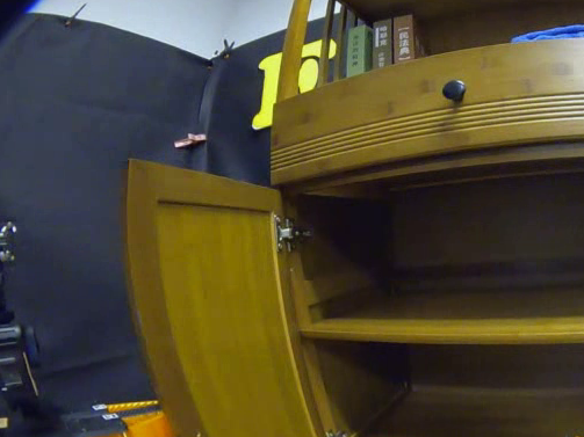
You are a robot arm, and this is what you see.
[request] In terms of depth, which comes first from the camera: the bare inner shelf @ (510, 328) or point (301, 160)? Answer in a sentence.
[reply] The nearer one is the bare inner shelf @ (510, 328).
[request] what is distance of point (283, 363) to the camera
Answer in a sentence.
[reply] The camera is 467 millimetres from point (283, 363).
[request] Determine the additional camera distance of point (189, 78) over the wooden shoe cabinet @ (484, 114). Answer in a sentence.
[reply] My estimate is 849 millimetres.
